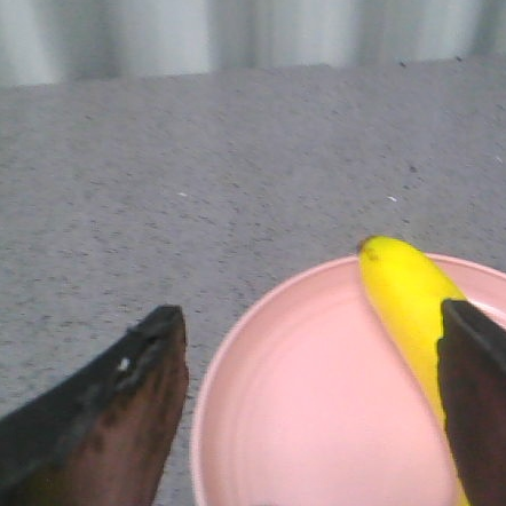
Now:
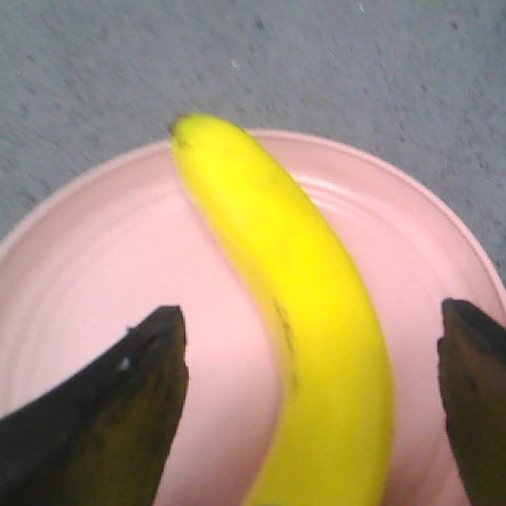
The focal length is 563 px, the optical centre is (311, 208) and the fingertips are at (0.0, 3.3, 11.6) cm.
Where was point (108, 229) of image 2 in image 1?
[302, 324]
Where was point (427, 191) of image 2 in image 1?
out of view
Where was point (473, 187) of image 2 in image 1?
out of view
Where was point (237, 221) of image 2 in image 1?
[422, 321]
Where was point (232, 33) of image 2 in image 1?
[390, 175]
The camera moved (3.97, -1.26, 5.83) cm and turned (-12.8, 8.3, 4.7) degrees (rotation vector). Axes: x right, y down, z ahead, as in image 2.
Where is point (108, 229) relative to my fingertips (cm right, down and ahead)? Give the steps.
In image 1: (302, 324)
Lens distortion: small
Corrected for the turn = (302, 324) rotated by (12.8, -8.3, -4.7) degrees = (225, 201)
Disparity in x = 225 - 108 = 117 px
Pixels from centre = 225 - 311 = -86 px
Depth = (focal length * move right - pixels from centre * move ahead) / disparity = (563 * 3.97 - (-86) * 5.83) / 117 = (2235.11 - (-501.38)) / 117 = 2736.49 / 117 = 23.4 cm
Right of the camera = (x - centre x) * depth / focal length = (108 - 311) * 23.4 / 563 = -8.4 cm
Down from the camera = (y - centre y) * depth / focal length = (229 - 208) * 23.4 / 563 = 0.9 cm
Offset = (right, down, depth) - fingertips = (-8.4, 0.9, 23.4) - (0.0, 3.3, 11.6) = (-8.4, -2.4, 11.8) cm
Between the fingers? no
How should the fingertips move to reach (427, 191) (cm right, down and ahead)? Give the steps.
In image 1: out of view, so can't triangulate
Depth by eye: about 23.9 cm
Right of the camera = (x - centre x) * depth / focal length = (427 - 311) * 23.9 / 563 = 4.9 cm
Down from the camera = (y - centre y) * depth / focal length = (191 - 208) * 23.9 / 563 = -0.7 cm
Offset = (right, down, depth) - fingertips = (4.9, -0.7, 23.9) - (0.0, 3.3, 11.6) = (4.9, -4.0, 12.3) cm
Between the fingers? no
